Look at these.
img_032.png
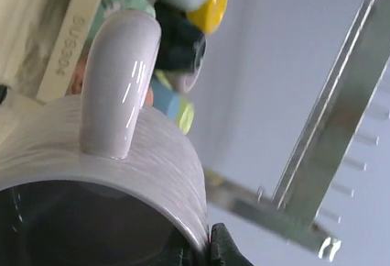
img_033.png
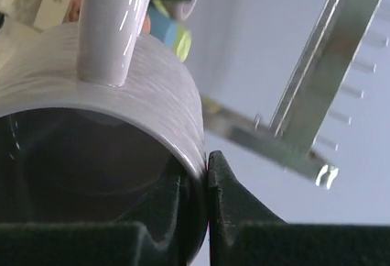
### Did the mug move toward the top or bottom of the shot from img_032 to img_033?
top

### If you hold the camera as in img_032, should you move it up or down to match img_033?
down

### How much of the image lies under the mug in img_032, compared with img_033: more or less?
less

